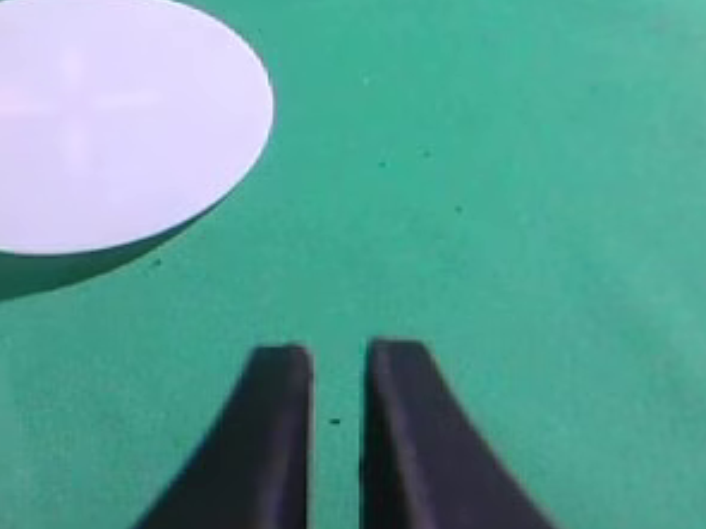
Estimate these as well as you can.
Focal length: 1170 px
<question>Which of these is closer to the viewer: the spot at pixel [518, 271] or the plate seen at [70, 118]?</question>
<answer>The closer one is the spot at pixel [518, 271].</answer>
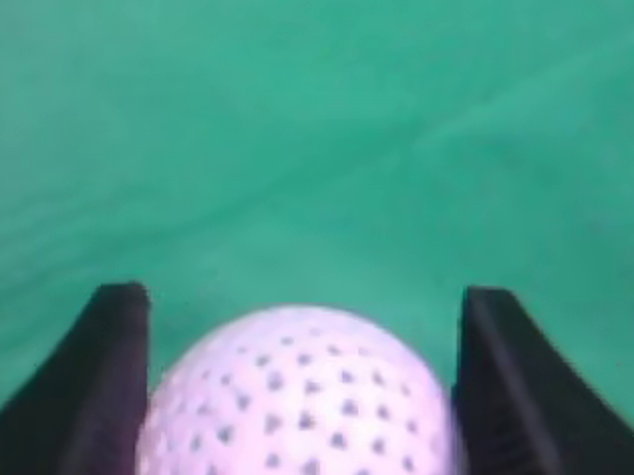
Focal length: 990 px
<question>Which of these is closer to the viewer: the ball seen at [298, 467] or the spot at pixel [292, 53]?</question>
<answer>The closer one is the ball seen at [298, 467].</answer>
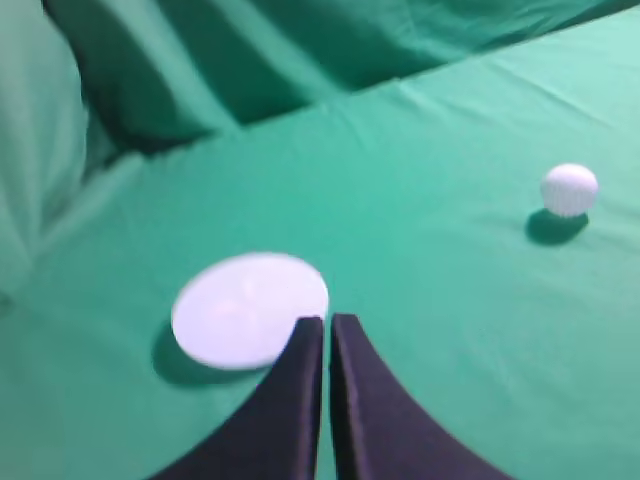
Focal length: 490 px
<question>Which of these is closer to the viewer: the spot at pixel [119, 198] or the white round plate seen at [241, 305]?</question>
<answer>The closer one is the white round plate seen at [241, 305].</answer>
